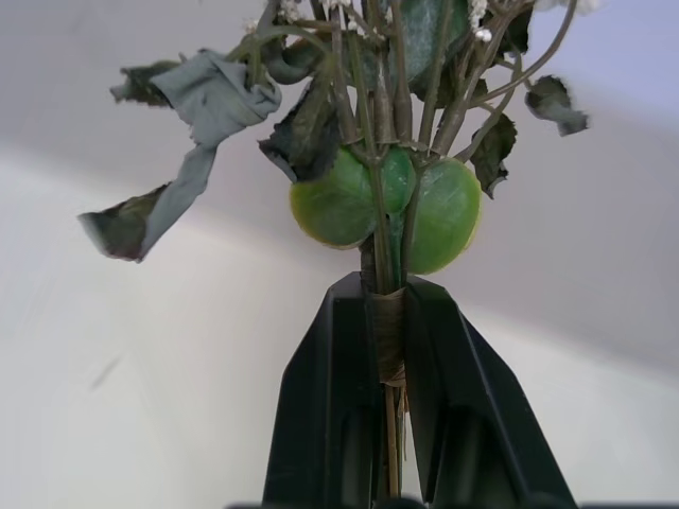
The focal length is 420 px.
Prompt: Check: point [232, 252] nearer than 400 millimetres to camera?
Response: Yep

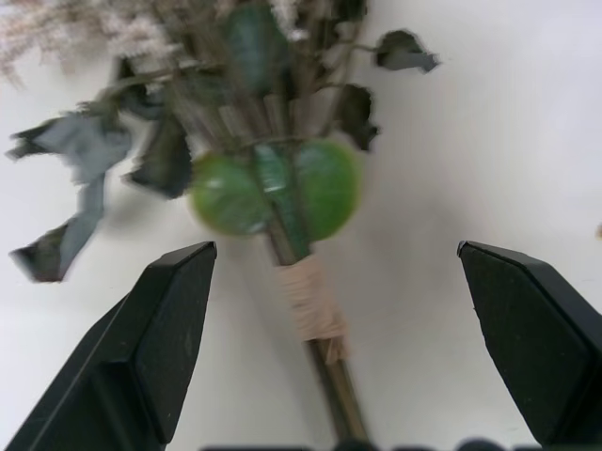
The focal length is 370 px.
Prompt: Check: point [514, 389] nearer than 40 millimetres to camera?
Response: Nope

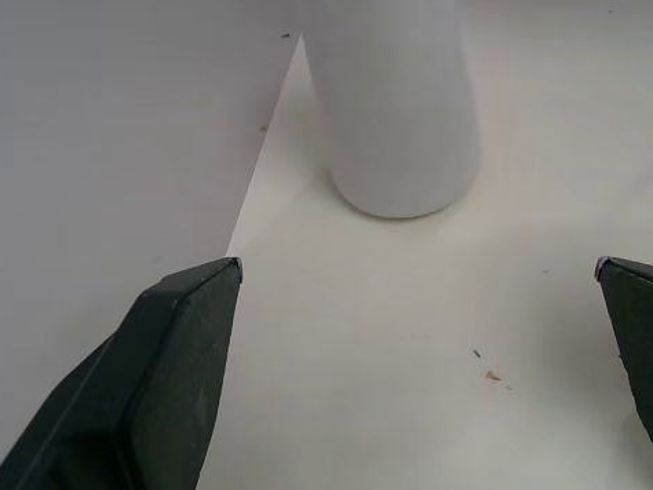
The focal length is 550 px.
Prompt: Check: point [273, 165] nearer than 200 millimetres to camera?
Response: Nope

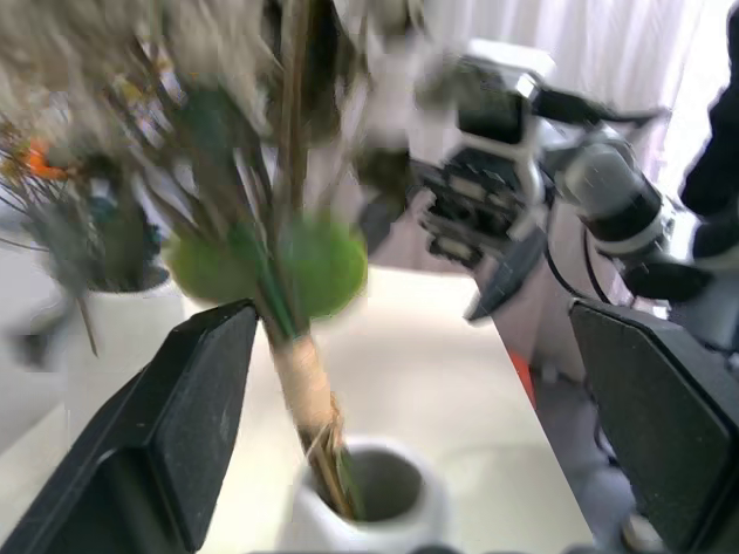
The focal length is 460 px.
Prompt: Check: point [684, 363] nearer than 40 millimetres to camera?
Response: Nope

